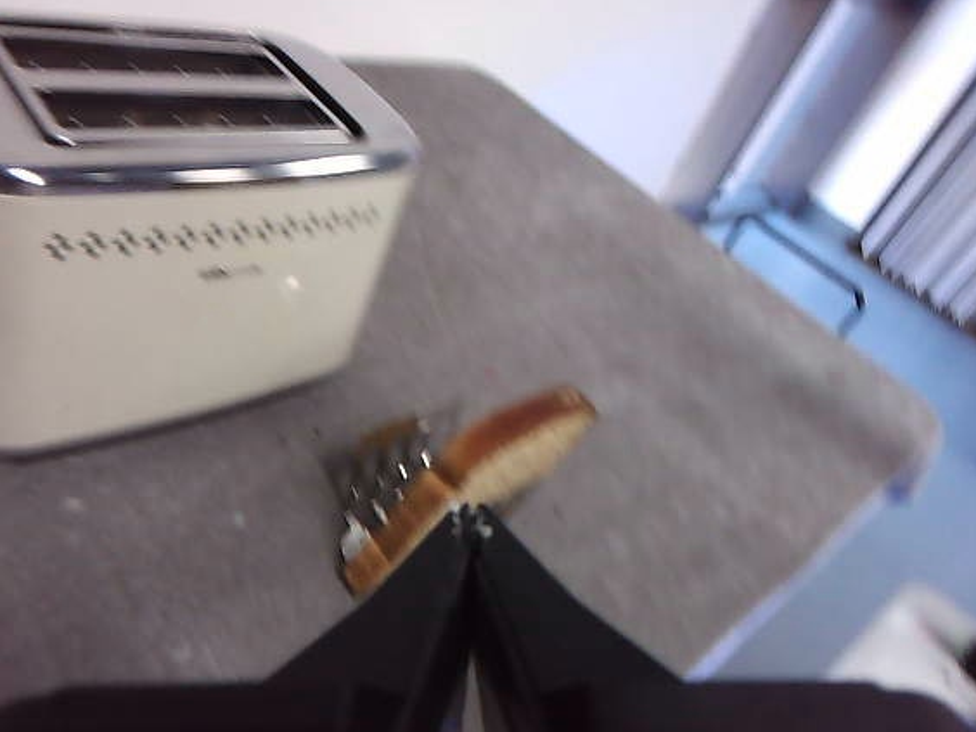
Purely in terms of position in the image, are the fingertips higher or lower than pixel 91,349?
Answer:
lower
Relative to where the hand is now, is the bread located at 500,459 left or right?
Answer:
right
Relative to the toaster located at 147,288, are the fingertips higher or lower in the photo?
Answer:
lower
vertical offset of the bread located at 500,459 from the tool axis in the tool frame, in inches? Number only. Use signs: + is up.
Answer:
-3.5
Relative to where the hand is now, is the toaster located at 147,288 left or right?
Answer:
left
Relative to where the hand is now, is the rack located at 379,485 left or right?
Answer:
left
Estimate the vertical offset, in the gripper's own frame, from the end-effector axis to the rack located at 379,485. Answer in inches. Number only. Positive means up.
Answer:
-6.4
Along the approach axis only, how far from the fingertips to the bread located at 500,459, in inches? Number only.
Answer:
7.9
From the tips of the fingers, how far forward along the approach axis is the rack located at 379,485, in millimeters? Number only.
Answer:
313
